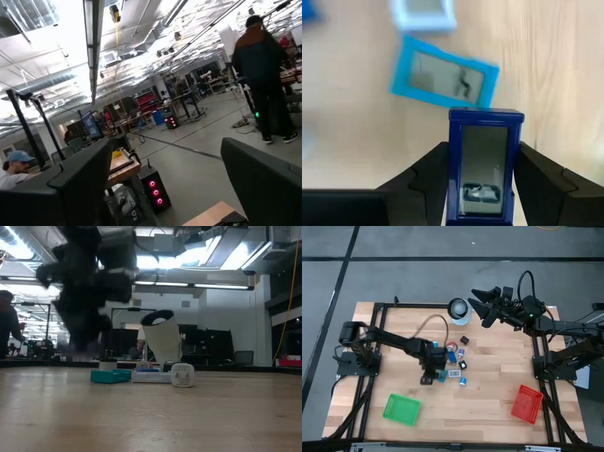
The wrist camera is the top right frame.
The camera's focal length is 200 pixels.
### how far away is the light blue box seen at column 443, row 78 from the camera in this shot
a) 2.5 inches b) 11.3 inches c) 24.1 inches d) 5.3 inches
d

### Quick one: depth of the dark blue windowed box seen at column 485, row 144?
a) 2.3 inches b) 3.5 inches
b

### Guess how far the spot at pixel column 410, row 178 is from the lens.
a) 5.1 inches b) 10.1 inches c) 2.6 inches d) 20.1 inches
c

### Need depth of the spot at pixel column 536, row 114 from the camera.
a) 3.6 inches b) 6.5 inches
b

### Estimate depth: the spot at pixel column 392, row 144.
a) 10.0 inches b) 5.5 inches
b

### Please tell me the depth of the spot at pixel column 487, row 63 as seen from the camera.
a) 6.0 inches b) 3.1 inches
a

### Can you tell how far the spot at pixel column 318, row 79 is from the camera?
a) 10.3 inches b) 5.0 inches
b

